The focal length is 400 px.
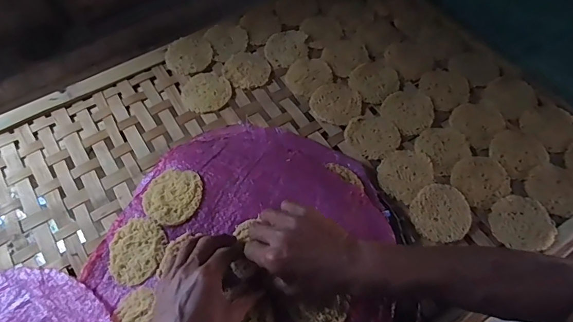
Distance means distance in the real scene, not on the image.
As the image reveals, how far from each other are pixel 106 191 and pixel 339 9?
19.74 inches

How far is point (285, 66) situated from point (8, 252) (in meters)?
0.489

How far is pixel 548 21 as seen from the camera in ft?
2.250

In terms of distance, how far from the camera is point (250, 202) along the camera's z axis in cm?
51.1

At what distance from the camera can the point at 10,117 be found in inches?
24.92

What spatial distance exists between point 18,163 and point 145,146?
0.190 m

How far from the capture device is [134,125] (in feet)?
2.058

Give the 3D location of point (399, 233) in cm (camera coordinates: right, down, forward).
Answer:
(14.6, 9.4, 51.5)

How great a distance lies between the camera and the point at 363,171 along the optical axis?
1.839 ft

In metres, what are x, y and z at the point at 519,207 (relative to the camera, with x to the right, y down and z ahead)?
(0.311, 0.061, 0.531)

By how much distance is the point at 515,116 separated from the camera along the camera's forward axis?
1.977ft

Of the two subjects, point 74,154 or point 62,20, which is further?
point 62,20

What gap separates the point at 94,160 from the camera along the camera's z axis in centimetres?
59.9

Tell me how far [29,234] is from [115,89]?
0.850 ft

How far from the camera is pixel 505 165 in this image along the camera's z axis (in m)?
0.563

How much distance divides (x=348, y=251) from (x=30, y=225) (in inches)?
17.46

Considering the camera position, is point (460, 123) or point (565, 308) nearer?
point (565, 308)

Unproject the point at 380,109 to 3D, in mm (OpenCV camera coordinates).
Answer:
(149, -81, 628)

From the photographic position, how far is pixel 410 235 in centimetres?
51.6

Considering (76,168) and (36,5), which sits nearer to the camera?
(76,168)

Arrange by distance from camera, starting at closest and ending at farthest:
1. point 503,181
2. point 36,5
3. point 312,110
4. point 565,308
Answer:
point 565,308, point 503,181, point 312,110, point 36,5

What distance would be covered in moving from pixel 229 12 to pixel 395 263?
0.825 metres

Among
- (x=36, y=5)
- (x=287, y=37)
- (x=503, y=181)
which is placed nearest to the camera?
(x=503, y=181)
